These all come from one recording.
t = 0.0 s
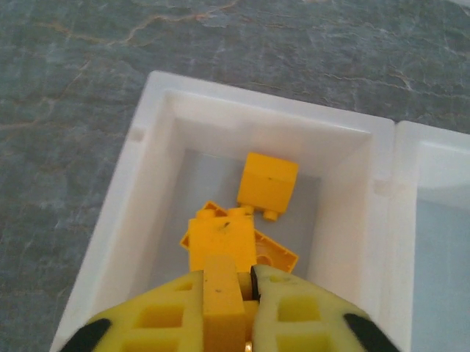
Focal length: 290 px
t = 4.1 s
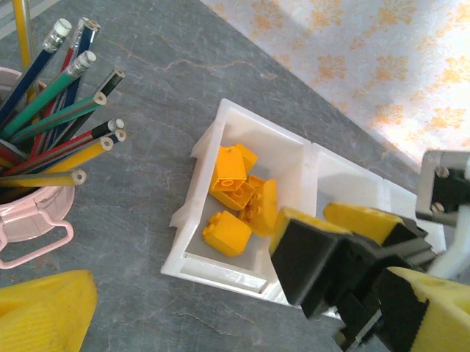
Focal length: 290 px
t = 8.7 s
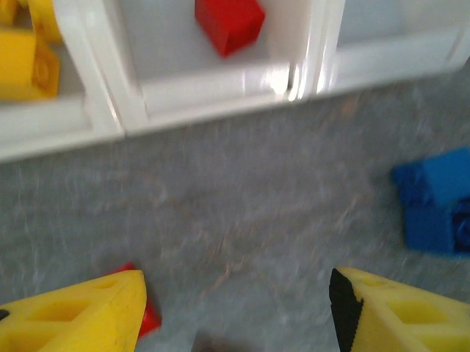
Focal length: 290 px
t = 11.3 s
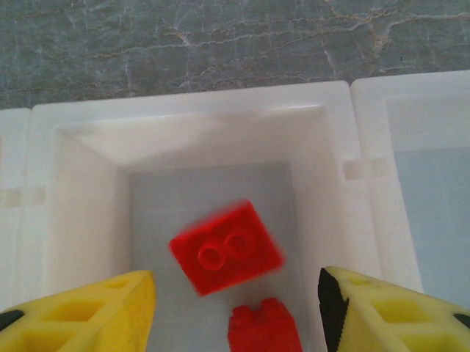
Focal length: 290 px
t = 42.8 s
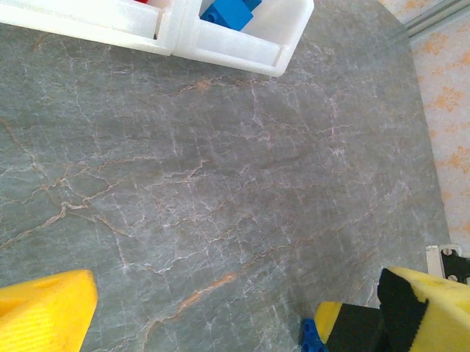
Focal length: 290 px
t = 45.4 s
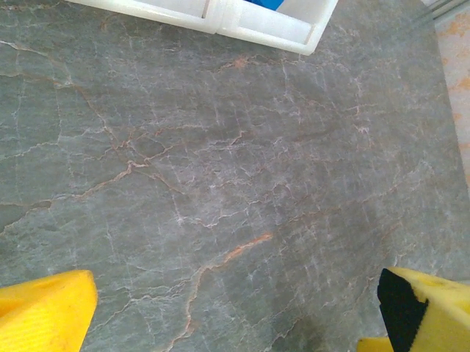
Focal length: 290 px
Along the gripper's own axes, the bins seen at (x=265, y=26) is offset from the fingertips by 2.6 cm right, 8.1 cm up and 21.9 cm forward.
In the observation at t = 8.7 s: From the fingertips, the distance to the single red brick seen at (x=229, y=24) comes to 16.0 cm.
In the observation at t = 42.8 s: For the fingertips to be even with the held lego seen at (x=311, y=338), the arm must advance 10.5 cm.
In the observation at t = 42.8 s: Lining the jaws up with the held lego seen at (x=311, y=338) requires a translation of 7.1 cm right and 17.8 cm down.
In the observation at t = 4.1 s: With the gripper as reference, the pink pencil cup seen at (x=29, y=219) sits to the left.
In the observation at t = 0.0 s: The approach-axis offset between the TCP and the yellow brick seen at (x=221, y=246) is 4.0 cm.
